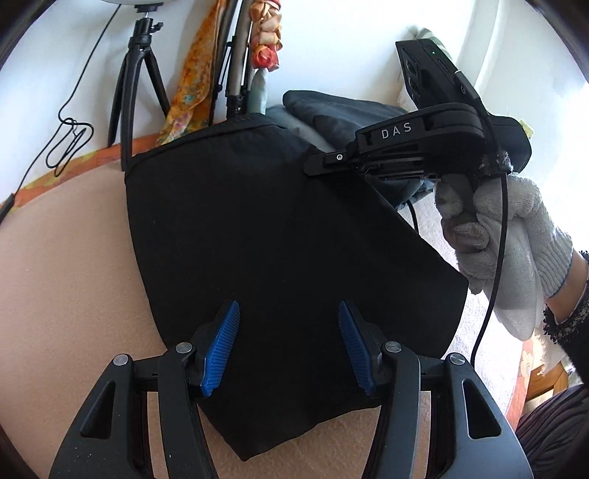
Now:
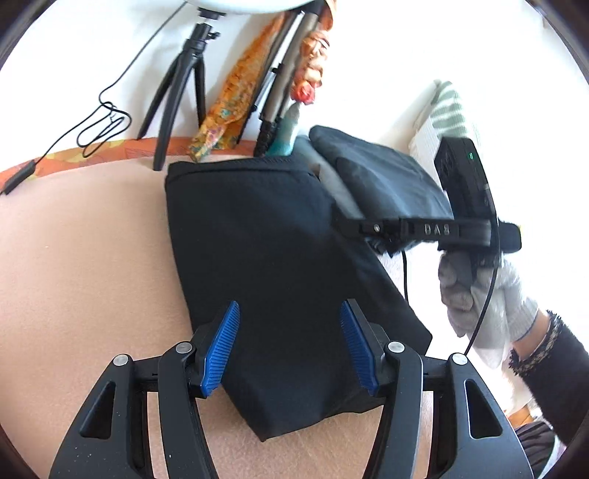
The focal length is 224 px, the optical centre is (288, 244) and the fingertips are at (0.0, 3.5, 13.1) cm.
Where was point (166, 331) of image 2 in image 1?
[134, 334]
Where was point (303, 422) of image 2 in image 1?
[295, 432]
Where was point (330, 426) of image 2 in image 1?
[337, 431]
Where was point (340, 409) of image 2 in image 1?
[346, 409]
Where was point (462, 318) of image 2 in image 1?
[475, 262]
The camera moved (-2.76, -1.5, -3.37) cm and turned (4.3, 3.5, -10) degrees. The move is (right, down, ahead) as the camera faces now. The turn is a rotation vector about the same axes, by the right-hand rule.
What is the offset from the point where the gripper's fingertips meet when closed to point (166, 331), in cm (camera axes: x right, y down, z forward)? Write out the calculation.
Match in image 1: (134, 334)
Lens distortion: too large to triangulate
Depth ≈ 13.4 cm
Right of the camera ≈ -8.7 cm
Down from the camera ≈ 6.2 cm
From the fingertips = (right, down, depth) - fingertips = (-8.7, 6.2, 13.4) - (0.0, 3.5, 13.1) = (-8.7, 2.7, 0.3) cm
Between the fingers? no
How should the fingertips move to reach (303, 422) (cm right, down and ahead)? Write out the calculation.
Match in image 1: (295, 432)
Lens distortion: too large to triangulate
Depth ≈ 11.2 cm
Right of the camera ≈ 1.0 cm
Down from the camera ≈ 11.6 cm
From the fingertips = (right, down, depth) - fingertips = (1.0, 11.6, 11.2) - (0.0, 3.5, 13.1) = (1.0, 8.1, -1.9) cm
Between the fingers? no
